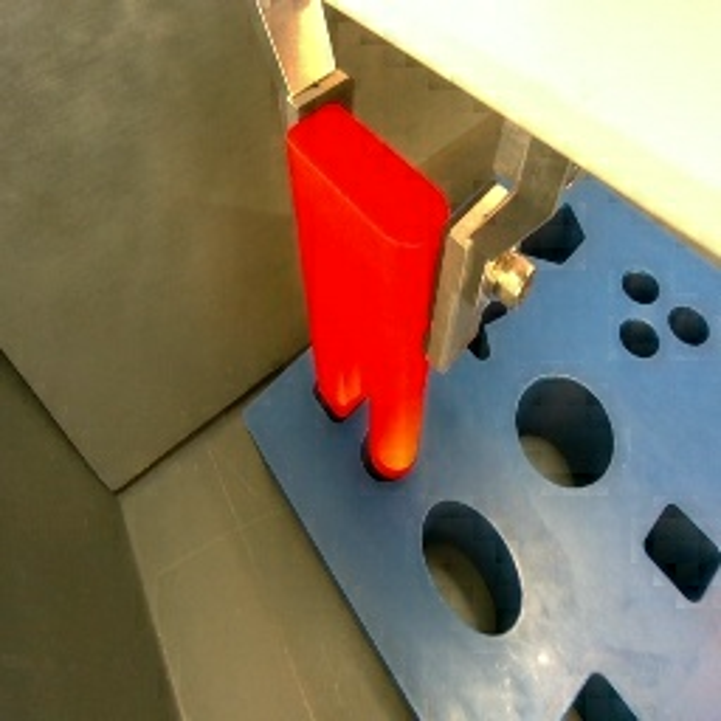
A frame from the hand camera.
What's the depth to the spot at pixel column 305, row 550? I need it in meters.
It's roughly 0.236 m from the lens.
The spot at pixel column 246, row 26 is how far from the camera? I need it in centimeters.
Maybe 24.7 cm.
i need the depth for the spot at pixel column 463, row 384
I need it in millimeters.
214 mm or so.
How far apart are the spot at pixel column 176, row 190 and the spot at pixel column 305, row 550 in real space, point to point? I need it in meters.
roughly 0.165 m
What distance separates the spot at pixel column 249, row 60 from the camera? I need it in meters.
Around 0.249 m.
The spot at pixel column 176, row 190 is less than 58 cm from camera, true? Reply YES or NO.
YES
